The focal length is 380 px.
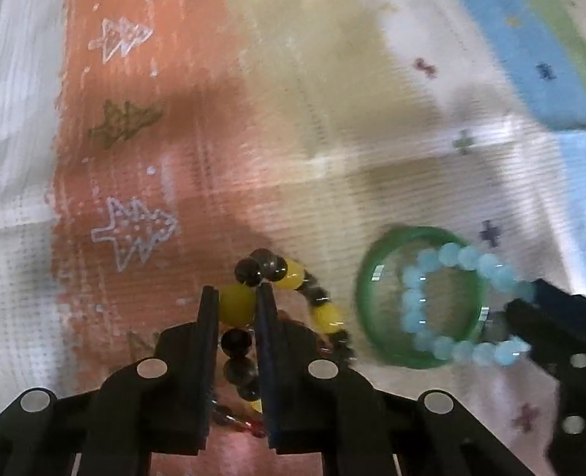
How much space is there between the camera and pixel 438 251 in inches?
7.38

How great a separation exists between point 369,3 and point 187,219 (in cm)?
20.2

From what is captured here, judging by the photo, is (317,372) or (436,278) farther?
(436,278)

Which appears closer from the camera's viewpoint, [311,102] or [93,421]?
[93,421]

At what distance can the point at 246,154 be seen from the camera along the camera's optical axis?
0.188m

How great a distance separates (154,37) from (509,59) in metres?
0.267

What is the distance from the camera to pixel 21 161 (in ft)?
0.542

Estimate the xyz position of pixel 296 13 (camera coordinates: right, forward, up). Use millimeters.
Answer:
(7, 220, 149)

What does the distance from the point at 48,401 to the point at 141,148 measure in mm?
145

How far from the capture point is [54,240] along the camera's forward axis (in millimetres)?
158

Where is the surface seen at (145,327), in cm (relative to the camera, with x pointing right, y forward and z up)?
(-6.6, 16.0, -4.2)

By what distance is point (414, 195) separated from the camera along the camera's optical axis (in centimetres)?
19.7

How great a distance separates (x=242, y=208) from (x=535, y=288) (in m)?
0.146

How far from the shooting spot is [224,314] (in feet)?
0.391

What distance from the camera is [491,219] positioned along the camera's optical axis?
0.659 ft

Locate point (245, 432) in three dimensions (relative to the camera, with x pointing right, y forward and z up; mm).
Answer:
(-19, 155, -89)

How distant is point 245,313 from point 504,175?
18.2cm

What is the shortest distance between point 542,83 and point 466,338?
0.720 ft

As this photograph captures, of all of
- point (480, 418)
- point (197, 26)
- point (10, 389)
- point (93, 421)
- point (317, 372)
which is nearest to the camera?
point (93, 421)

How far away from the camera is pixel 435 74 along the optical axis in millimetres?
220

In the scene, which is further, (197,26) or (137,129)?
(197,26)

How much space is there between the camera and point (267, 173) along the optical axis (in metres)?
0.188

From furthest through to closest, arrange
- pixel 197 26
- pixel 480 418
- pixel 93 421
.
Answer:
pixel 197 26 > pixel 480 418 > pixel 93 421
